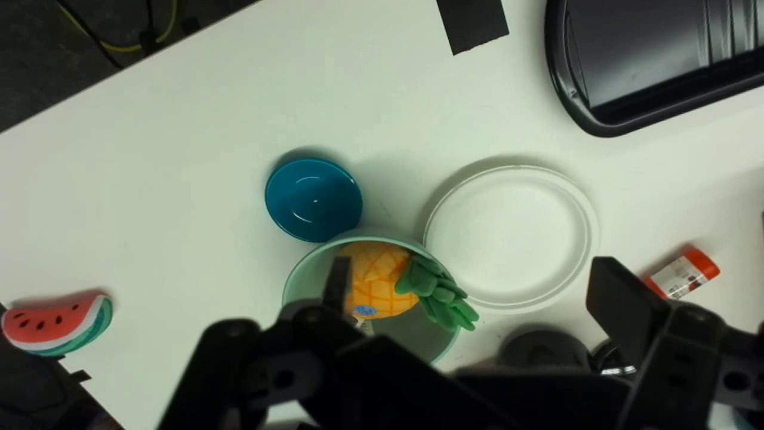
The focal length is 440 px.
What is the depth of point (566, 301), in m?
0.493
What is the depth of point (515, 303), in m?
0.484
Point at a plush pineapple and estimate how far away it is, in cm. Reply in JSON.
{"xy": [382, 278], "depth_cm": 39.0}
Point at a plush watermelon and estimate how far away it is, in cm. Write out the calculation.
Location: (57, 322)
Edge pixels: (54, 305), (64, 354)
Apparent size = √((64 − 54)² + (354 − 305)²) = 50 px
Actual size ≈ 6.1 cm
Depth = focal length × actual size / apparent size = 440 × 6.1 / 50 = 53.7 cm
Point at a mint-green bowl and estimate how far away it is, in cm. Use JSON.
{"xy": [411, 337], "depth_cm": 47.0}
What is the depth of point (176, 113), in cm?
42.3
